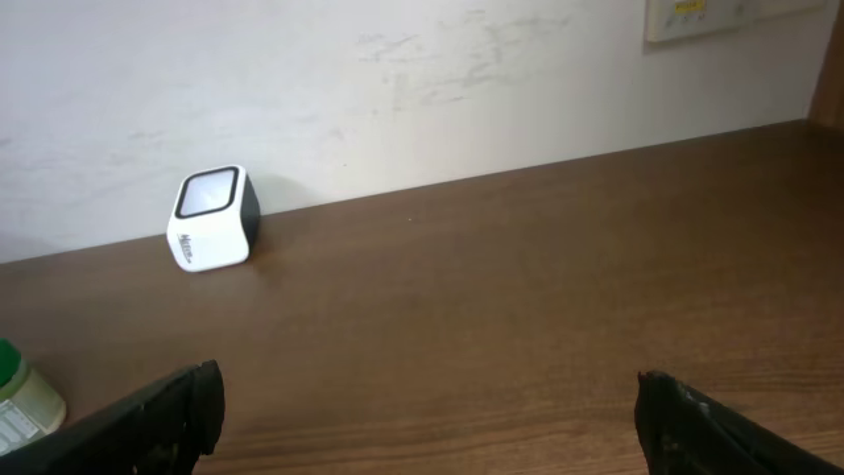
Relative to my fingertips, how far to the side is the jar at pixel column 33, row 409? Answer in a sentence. The left/right displacement of the jar at pixel column 33, row 409 relative to the tool tip is 28.2 cm to the left.
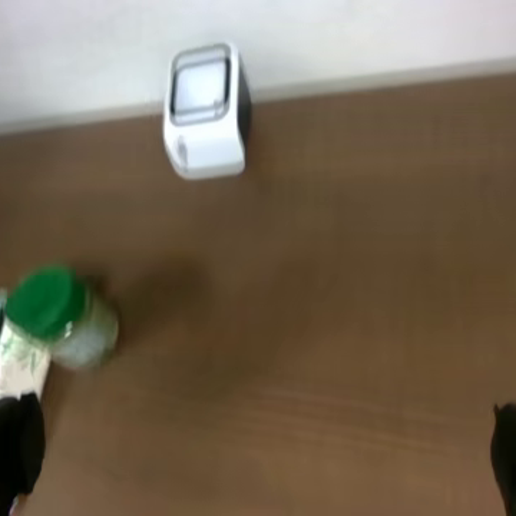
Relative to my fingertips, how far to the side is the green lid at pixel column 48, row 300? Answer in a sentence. The left/right displacement of the green lid at pixel column 48, row 300 relative to the tool tip is 17.6 cm to the left.
